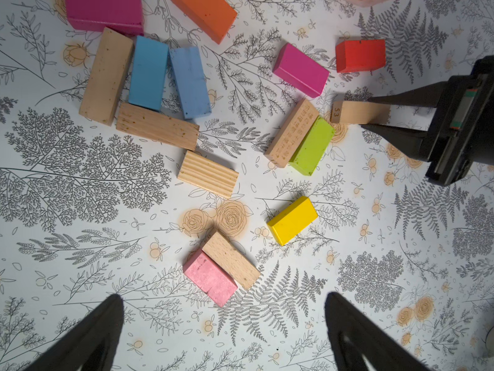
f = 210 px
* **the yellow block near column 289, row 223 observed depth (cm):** 24.5
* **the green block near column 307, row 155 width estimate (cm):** 3.0
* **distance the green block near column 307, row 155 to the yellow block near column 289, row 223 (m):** 0.077
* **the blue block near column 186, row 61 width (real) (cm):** 2.8
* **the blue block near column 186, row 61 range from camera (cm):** 19.9
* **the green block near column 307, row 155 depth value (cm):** 24.2
